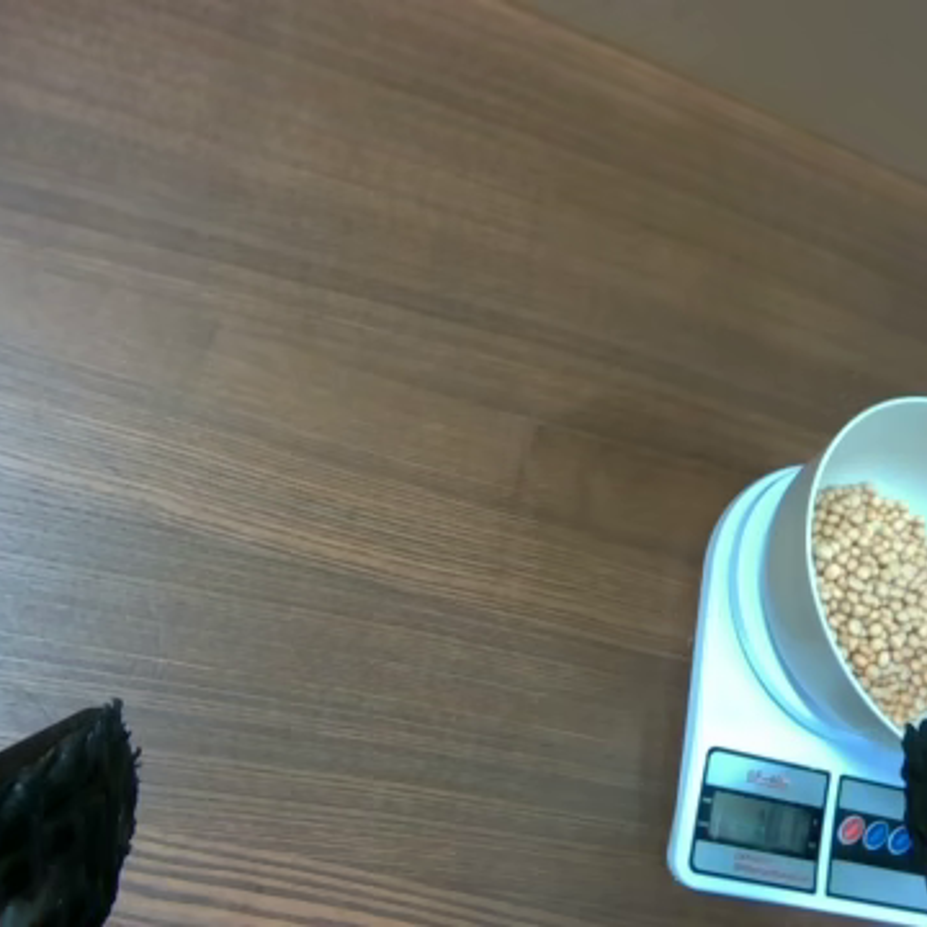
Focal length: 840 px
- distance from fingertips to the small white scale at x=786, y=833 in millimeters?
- 342 mm
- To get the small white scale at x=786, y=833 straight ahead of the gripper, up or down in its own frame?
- down
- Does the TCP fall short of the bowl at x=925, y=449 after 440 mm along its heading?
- no
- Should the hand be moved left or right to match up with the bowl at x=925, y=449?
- right
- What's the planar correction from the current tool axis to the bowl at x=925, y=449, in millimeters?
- right 190 mm and down 102 mm
